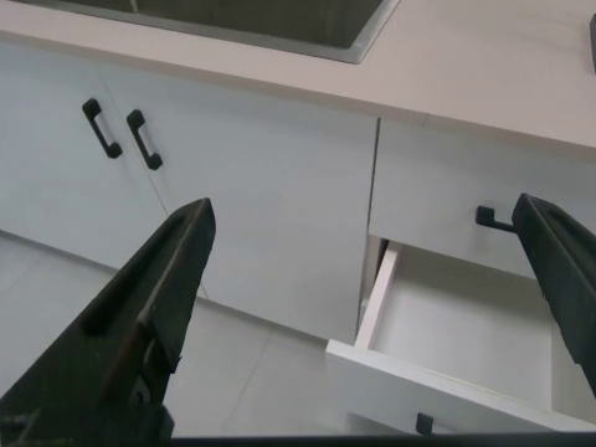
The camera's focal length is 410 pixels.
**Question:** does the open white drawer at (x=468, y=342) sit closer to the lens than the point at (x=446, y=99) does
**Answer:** no

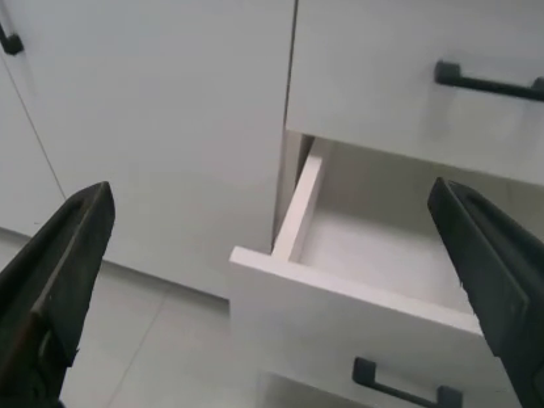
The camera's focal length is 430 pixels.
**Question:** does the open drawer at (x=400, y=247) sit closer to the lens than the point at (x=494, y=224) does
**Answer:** no

